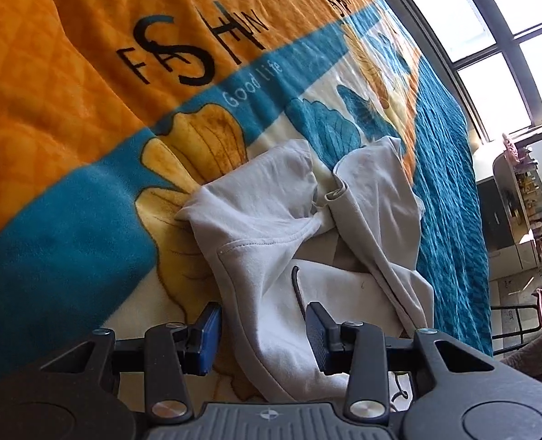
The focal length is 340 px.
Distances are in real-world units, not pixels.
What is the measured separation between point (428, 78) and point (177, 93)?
1295mm

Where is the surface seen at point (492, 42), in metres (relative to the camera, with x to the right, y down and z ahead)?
(1.425, -1.153, 1.612)

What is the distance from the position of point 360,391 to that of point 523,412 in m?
0.04

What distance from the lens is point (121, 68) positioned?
0.703 ft

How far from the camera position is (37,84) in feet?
0.46

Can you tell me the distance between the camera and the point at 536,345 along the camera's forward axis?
1170 mm

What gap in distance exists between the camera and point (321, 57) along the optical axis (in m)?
0.47

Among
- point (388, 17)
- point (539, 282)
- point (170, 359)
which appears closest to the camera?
point (170, 359)

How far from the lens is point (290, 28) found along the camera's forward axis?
0.44 metres

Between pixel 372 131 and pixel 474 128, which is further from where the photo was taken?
pixel 474 128

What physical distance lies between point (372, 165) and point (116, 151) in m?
0.29

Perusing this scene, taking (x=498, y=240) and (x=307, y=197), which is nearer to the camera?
(x=307, y=197)

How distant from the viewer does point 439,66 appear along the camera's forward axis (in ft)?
5.83

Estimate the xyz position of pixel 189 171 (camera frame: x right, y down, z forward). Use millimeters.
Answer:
(-60, -36, 243)

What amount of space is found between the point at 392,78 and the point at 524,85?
1765 mm

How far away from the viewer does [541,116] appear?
170.3 centimetres

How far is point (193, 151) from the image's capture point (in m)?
0.24

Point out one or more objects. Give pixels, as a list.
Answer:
- crumpled light grey garment (312, 237)
